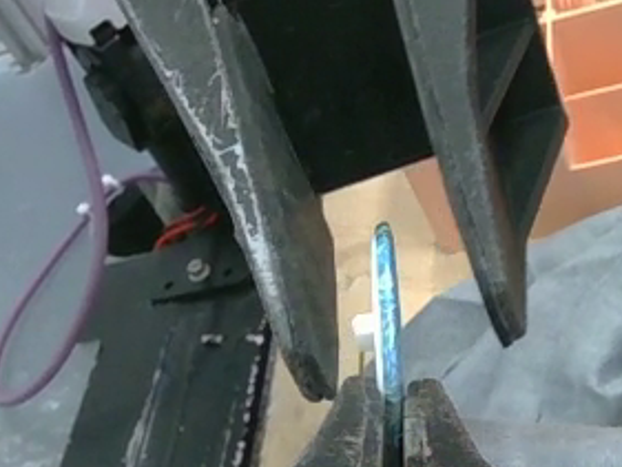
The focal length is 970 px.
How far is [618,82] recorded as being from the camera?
1.580ft

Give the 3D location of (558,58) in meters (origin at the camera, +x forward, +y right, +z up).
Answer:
(0.476, 0.124, 0.087)

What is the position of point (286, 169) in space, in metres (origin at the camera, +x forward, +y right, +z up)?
(0.187, -0.004, 0.012)

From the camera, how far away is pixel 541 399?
396 millimetres

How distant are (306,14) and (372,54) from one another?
17mm

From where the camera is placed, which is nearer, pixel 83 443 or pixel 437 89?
pixel 437 89

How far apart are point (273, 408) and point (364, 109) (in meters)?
0.307

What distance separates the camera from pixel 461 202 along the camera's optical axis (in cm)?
15.7

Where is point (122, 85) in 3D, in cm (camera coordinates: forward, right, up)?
(54.6, -10.1, 8.1)

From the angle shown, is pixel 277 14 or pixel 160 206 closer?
pixel 277 14

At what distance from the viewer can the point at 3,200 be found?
0.753 meters

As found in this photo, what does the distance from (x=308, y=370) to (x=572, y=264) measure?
0.917 ft

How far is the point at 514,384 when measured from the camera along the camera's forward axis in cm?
40.4

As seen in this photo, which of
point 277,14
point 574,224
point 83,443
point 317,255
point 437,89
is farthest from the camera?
point 83,443

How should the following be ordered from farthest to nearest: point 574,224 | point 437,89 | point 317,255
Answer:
1. point 574,224
2. point 317,255
3. point 437,89

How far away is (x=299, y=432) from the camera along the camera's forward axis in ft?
1.577

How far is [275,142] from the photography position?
0.617 feet

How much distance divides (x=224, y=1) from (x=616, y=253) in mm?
251

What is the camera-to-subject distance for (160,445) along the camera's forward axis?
0.508 meters

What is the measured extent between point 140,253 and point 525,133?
17.94 inches

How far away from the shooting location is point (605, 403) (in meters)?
0.369

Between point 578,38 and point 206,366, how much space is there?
0.263 metres

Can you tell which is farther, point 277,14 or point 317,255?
point 277,14
